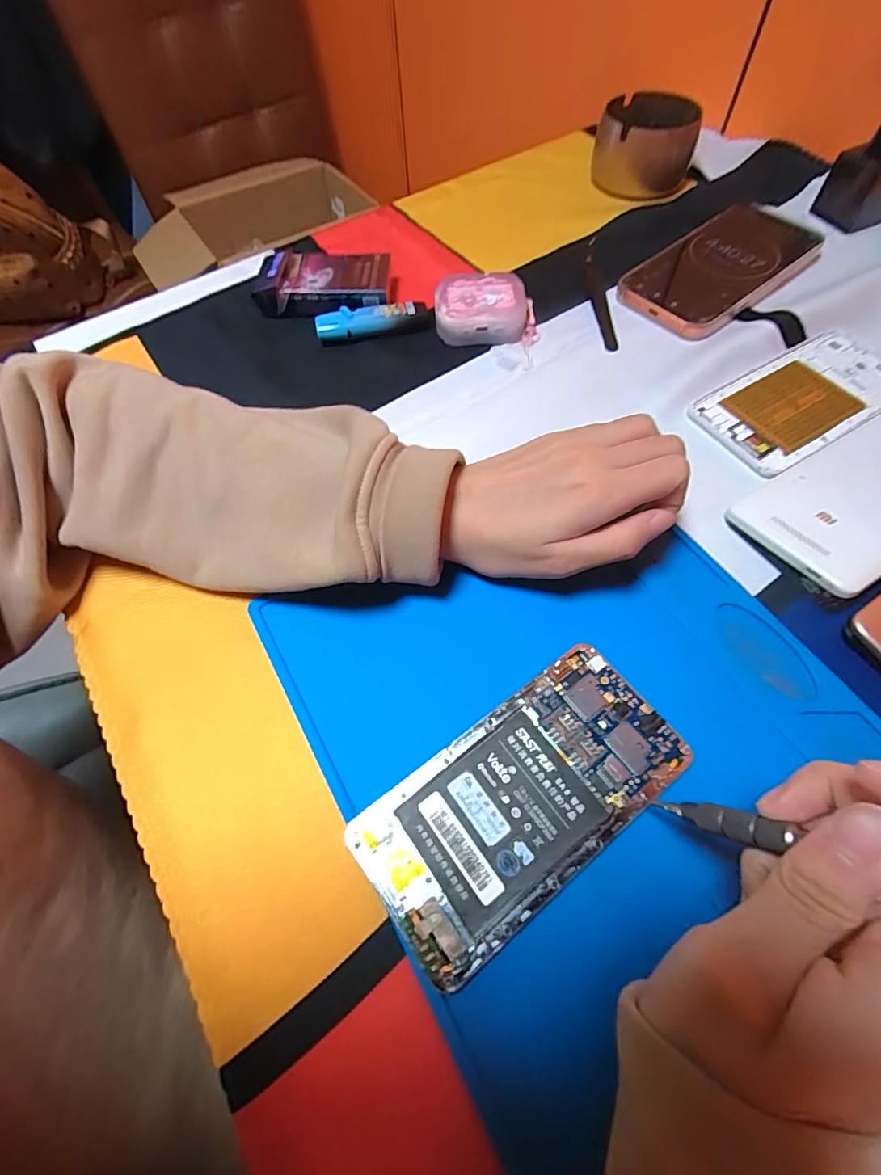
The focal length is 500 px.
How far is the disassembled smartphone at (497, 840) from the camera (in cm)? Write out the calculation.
Opposite edges: (393, 921), (633, 687)
Actual size across the line of sight ≈ 14.5 cm
Apparent size = √((633 − 393)² + (921 − 687)²) = 335 px
Depth = focal length × actual size / apparent size = 500 × 14.5 / 335 = 21.6 cm
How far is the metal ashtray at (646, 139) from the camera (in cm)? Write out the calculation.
Opposite edges: (593, 145), (696, 144)
Actual size across the line of sight ≈ 9.2 cm
Apparent size = √((696 − 593)² + (145 − 144)²) = 103 px
Depth = focal length × actual size / apparent size = 500 × 9.2 / 103 = 44.7 cm
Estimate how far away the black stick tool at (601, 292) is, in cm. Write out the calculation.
Opposite edges: (589, 240), (609, 352)
Actual size across the line of sight ≈ 8.8 cm
Apparent size = √((609 − 589)² + (352 − 240)²) = 114 px
Depth = focal length × actual size / apparent size = 500 × 8.8 / 114 = 38.6 cm
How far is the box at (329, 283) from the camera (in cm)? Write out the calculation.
Opposite edges: (254, 285), (389, 285)
Actual size across the line of sight ≈ 10.5 cm
Apparent size = 389 − 254 = 135 px
Depth = focal length × actual size / apparent size = 500 × 10.5 / 135 = 38.9 cm
